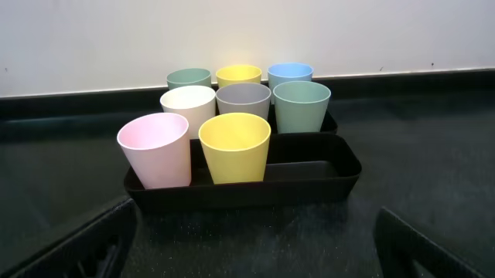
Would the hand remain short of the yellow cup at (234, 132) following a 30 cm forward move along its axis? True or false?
False.
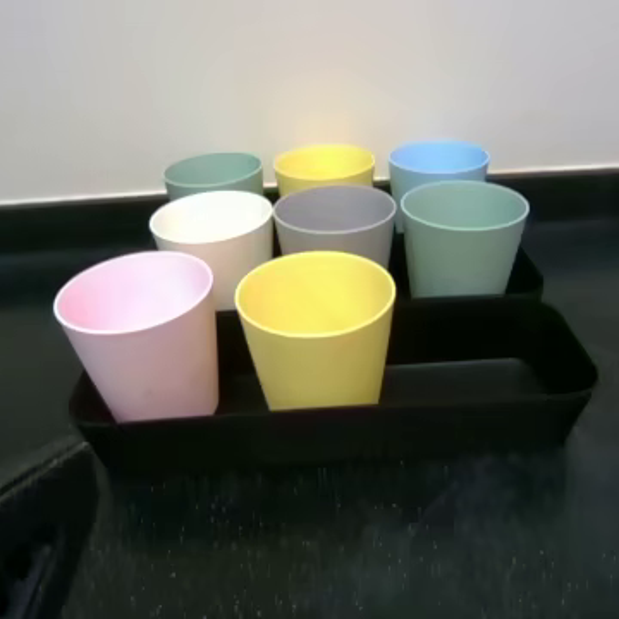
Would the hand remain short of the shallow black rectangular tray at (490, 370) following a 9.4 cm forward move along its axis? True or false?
True.
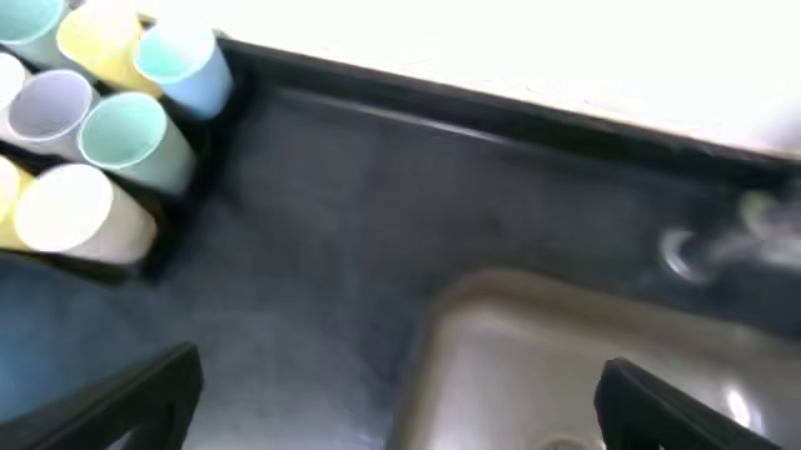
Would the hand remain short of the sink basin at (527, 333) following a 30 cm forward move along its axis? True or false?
False.
